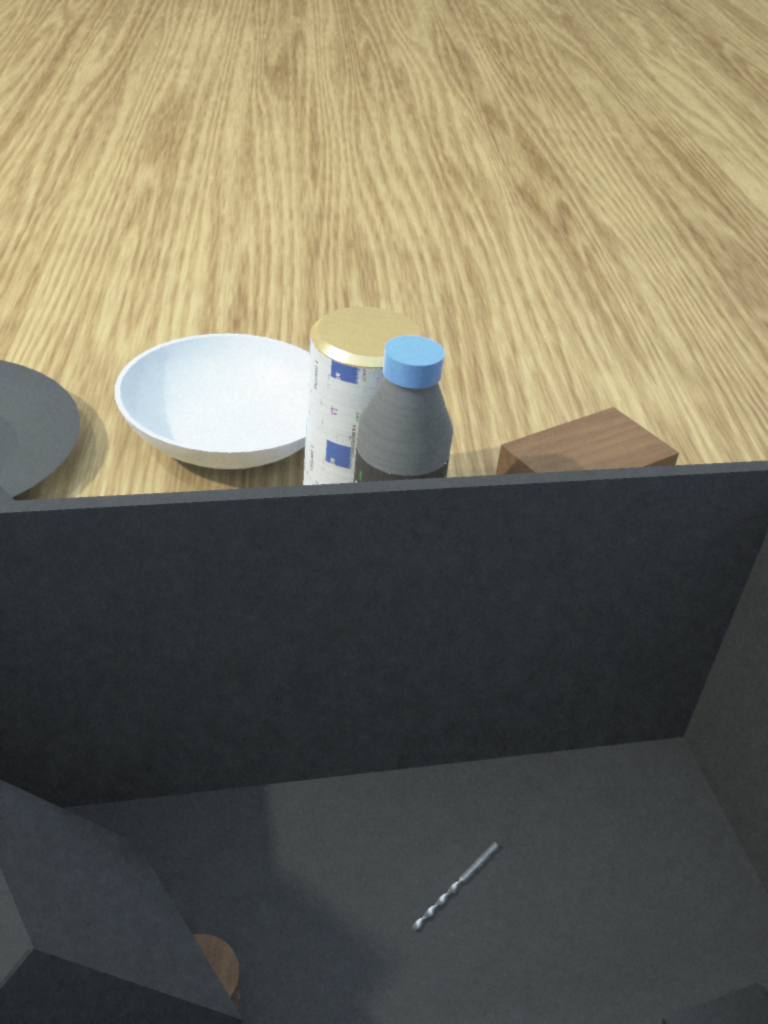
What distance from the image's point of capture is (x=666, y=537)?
16.65 inches

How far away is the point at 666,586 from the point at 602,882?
0.434ft

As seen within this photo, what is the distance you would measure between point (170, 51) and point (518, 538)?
1235 mm

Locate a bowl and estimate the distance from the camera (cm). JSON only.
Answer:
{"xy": [218, 399], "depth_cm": 72.1}

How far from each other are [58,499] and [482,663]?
19.5 cm

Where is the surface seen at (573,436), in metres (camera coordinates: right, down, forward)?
(0.115, -0.046, 0.621)

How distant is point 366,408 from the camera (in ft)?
1.744

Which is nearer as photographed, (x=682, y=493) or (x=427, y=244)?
(x=682, y=493)

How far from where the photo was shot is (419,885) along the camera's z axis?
1.437ft

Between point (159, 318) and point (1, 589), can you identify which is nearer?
point (1, 589)

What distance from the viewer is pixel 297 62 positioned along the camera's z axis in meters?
1.414

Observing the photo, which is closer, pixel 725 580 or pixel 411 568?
pixel 411 568

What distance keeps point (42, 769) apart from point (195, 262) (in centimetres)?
56.8

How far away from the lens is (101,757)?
0.438m

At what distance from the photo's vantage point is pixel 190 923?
41.6 cm

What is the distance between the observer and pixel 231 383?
2.385ft

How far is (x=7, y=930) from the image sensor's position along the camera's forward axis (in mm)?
272

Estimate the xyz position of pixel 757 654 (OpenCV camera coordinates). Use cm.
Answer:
(16.2, 6.2, 44.6)
